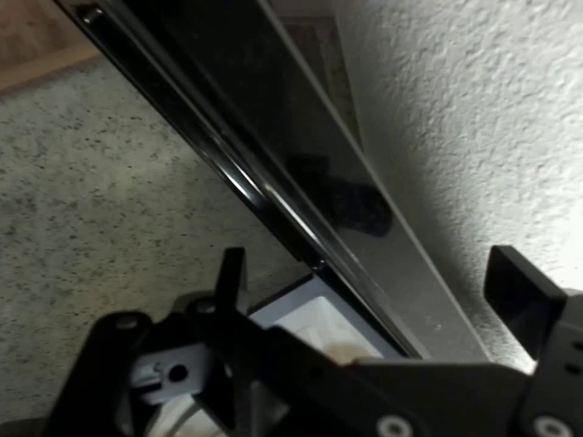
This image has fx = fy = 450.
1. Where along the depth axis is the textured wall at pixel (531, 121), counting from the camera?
approximately 22cm
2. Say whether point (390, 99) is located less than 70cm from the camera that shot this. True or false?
true
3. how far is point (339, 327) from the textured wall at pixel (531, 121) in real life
approximately 33cm
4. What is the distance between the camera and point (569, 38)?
approximately 18cm
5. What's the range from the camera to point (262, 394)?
approximately 9cm
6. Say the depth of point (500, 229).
approximately 27cm
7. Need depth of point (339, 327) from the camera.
approximately 50cm
